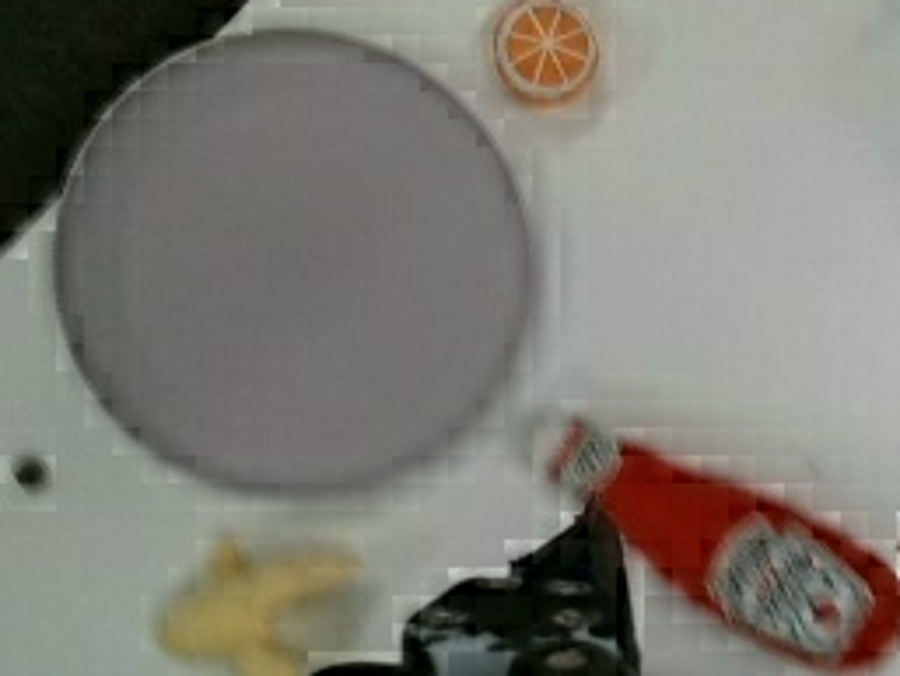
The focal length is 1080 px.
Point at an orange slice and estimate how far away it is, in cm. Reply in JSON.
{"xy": [544, 47], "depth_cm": 57.0}
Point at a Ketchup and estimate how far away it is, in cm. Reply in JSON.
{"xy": [744, 558], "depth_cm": 51.8}
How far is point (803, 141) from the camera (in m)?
0.577
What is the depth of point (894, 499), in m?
0.574
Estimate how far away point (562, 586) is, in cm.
13.3
